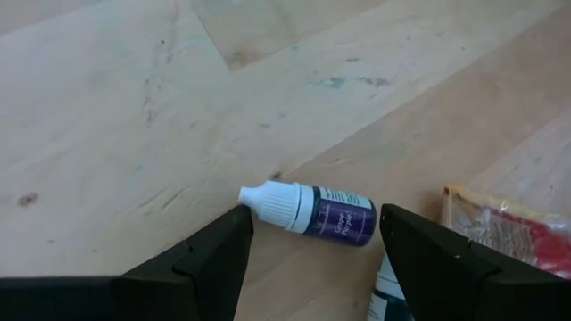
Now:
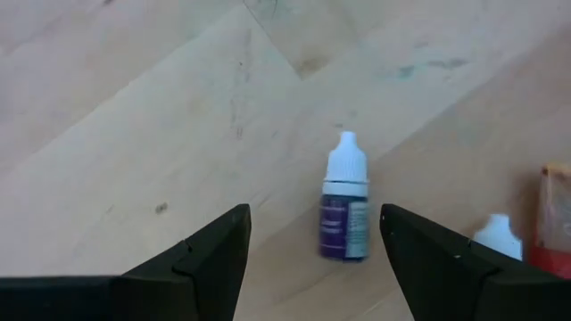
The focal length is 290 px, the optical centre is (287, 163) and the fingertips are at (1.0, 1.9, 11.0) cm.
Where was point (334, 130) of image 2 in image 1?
[259, 131]
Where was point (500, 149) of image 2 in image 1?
[411, 167]
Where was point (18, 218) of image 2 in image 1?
out of view
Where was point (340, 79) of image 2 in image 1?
[271, 79]
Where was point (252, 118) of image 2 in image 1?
[169, 104]
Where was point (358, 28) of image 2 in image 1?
[295, 30]
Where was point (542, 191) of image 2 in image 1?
[444, 208]
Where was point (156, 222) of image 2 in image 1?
[19, 216]
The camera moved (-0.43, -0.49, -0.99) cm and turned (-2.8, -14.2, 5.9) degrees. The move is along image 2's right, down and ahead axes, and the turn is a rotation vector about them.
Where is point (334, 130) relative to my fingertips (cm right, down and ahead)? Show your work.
Same point in image 1: (259, 131)
Lens distortion: small
Without the rotation = (259, 131) rotated by (2.8, 14.2, -5.9) degrees = (327, 116)
Shift in y = 116 - 130 = -14 px
Pixels from centre = 116 - 163 = -47 px
Depth = (focal length * move down - pixels from centre * move ahead) / shift = (290 * (-0.49) - (-47) * (-0.99)) / (-14) = (-142.1 - 46.53) / (-14) = -188.63 / (-14) = 13.5 cm
Right of the camera = (x - centre x) * depth / focal length = (334 - 287) * 13.5 / 290 = 2.2 cm
Down from the camera = (y - centre y) * depth / focal length = (130 - 163) * 13.5 / 290 = -1.5 cm
Offset = (right, down, depth) - fingertips = (2.2, -1.5, 13.5) - (1.0, 1.9, 11.0) = (1.2, -3.4, 2.5) cm
Between the fingers? no
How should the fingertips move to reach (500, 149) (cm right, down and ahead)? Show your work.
Same point in image 1: (411, 167)
Lens distortion: small, but the shift is too small to rely on once the turn is undone
Depth ~ 12.6 cm
Right of the camera = (x - centre x) * depth / focal length = (500 - 287) * 12.6 / 290 = 9.3 cm
Down from the camera = (y - centre y) * depth / focal length = (149 - 163) * 12.6 / 290 = -0.6 cm
Offset = (right, down, depth) - fingertips = (9.3, -0.6, 12.6) - (1.0, 1.9, 11.0) = (8.3, -2.5, 1.6) cm
Between the fingers? no
